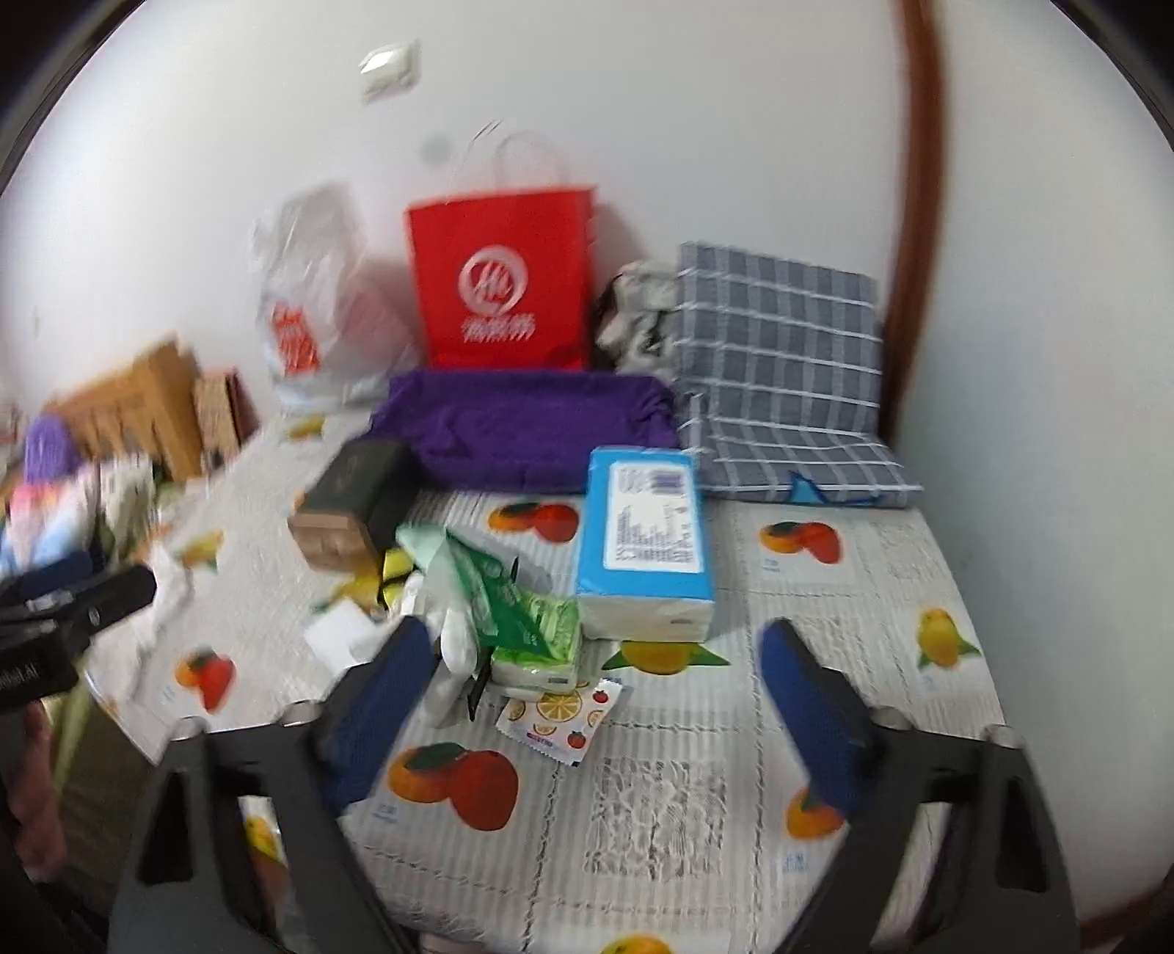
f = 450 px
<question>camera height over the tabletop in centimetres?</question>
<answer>27.8 cm.</answer>
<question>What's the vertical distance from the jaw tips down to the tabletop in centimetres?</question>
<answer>16.7 cm.</answer>
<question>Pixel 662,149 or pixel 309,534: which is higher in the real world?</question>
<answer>Pixel 662,149.</answer>
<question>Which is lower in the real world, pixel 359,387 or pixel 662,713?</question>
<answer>Pixel 662,713.</answer>
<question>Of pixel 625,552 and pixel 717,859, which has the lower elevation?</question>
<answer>Pixel 717,859.</answer>
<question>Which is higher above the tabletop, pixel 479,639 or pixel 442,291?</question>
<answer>Pixel 442,291.</answer>
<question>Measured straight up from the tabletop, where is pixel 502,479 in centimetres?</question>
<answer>2.0 cm.</answer>
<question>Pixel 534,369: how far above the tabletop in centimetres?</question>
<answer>3.2 cm.</answer>
